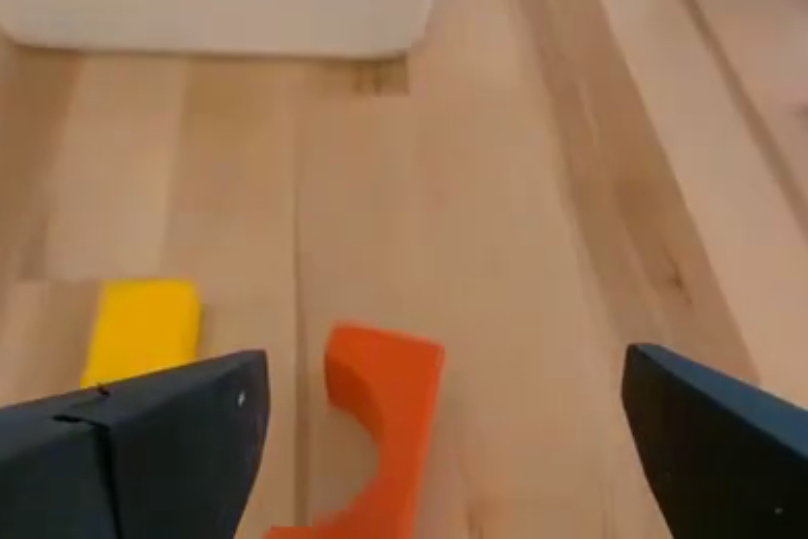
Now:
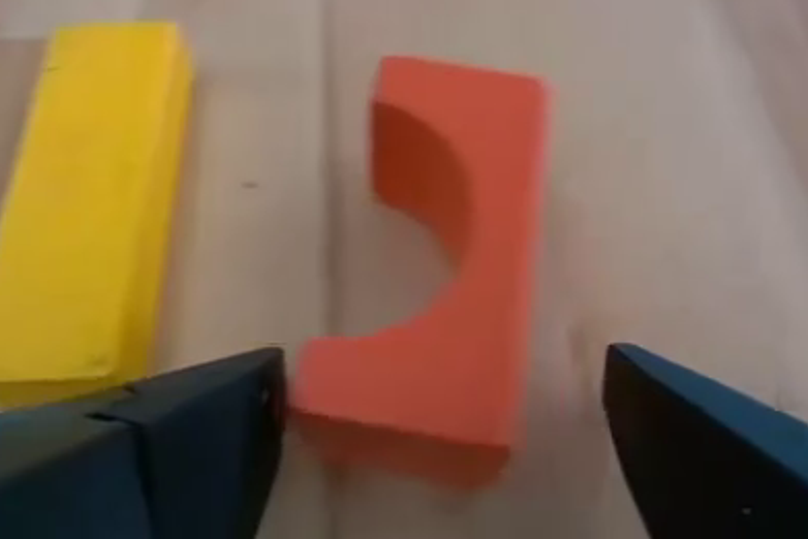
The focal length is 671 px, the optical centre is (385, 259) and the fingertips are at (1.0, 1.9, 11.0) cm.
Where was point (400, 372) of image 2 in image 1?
out of view
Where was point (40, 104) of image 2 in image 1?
[96, 344]
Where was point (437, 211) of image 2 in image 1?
[370, 418]
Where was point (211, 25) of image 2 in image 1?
[214, 275]
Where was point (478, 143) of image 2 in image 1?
[394, 389]
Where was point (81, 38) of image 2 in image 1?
[124, 291]
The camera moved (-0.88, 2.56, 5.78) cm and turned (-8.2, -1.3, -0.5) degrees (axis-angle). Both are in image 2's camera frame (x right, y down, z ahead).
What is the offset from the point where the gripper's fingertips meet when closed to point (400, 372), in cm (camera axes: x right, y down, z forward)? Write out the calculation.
Same point in image 1: out of view, so can't triangulate
Depth by eye ≈ 8.6 cm
Right of the camera = (x - centre x) * depth / focal length = (400 - 385) * 8.6 / 671 = 0.2 cm
Down from the camera = (y - centre y) * depth / focal length = (372 - 259) * 8.6 / 671 = 1.4 cm
Offset = (right, down, depth) - fingertips = (0.2, 1.4, 8.6) - (1.0, 1.9, 11.0) = (-0.8, -0.5, -2.4) cm
Between the fingers? maybe
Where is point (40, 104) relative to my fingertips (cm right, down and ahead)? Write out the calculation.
Same point in image 1: (96, 344)
Lens distortion: small
Corrected for the turn = (96, 344) rotated by (8.2, 1.3, 0.5) degrees = (116, 245)
Shift in y = 245 - 104 = 141 px
Pixels from centre = 245 - 259 = -14 px
Depth = (focal length * move down - pixels from centre * move ahead) / shift = (671 * 2.56 - (-14) * 5.78) / 141 = (1717.76 - (-80.92)) / 141 = 1798.68 / 141 = 12.8 cm
Right of the camera = (x - centre x) * depth / focal length = (40 - 385) * 12.8 / 671 = -6.6 cm
Down from the camera = (y - centre y) * depth / focal length = (104 - 259) * 12.8 / 671 = -3.0 cm
Offset = (right, down, depth) - fingertips = (-6.6, -3.0, 12.8) - (1.0, 1.9, 11.0) = (-7.6, -4.9, 1.8) cm
Between the fingers? no
